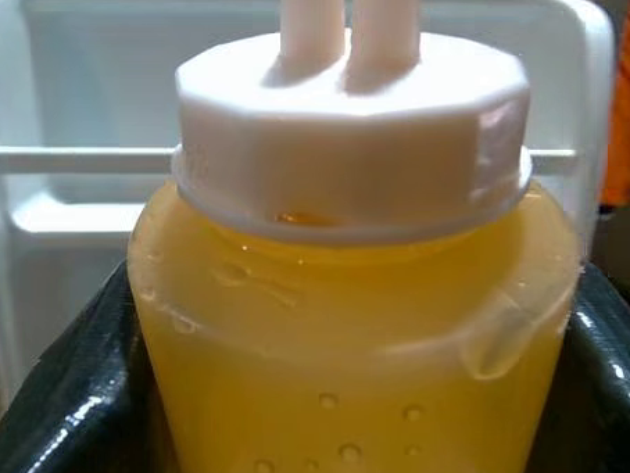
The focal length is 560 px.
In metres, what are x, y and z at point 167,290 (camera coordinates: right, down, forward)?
(-0.016, 0.006, 0.060)

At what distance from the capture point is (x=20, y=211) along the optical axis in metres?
0.314

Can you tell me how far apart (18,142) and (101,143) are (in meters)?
0.049

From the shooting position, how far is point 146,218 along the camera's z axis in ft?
0.224

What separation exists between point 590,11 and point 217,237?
0.354 m

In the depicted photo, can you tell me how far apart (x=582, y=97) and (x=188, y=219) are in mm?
336

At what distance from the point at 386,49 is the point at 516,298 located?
30 mm

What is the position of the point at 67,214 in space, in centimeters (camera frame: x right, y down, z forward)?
(-14.7, -1.3, 32.7)

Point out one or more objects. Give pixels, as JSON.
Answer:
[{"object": "yellow squeeze bottle", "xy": [353, 350]}]

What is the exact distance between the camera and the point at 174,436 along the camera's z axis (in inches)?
2.70

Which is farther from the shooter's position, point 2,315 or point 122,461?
point 2,315

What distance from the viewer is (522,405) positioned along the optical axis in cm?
6.3

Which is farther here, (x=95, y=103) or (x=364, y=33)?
(x=95, y=103)

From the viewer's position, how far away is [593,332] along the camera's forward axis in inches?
2.51

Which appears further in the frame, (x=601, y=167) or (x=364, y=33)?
(x=601, y=167)

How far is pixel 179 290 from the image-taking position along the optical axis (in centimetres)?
5.9

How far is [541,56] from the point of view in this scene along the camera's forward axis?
353mm

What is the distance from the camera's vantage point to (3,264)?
0.320m
